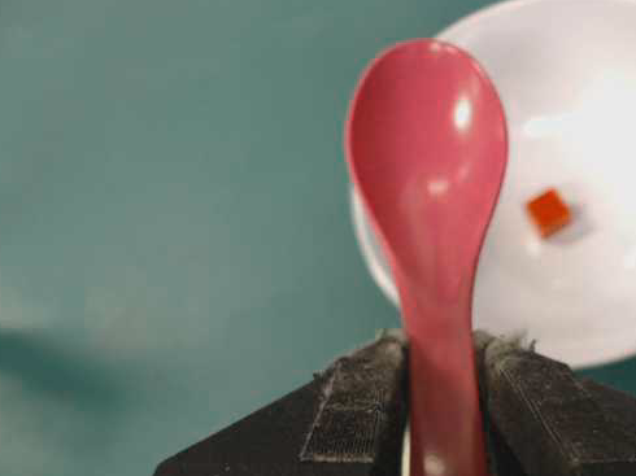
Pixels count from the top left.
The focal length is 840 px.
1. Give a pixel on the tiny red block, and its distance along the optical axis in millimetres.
548,212, 345 millimeters
